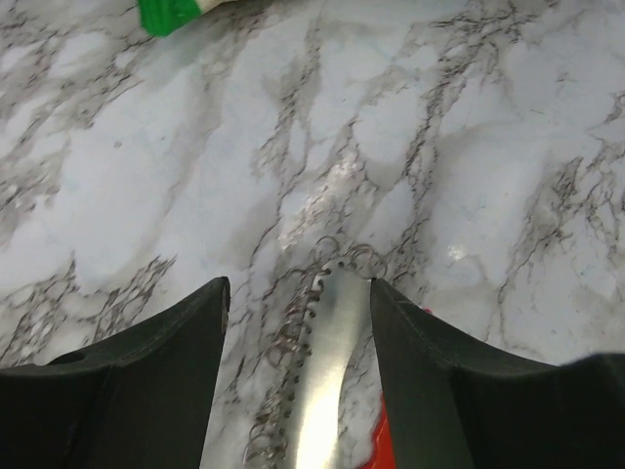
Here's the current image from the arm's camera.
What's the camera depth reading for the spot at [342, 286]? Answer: 24.7 cm
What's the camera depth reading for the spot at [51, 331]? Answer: 21.7 cm
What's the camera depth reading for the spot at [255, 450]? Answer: 22.3 cm
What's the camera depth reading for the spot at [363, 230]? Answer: 25.6 cm
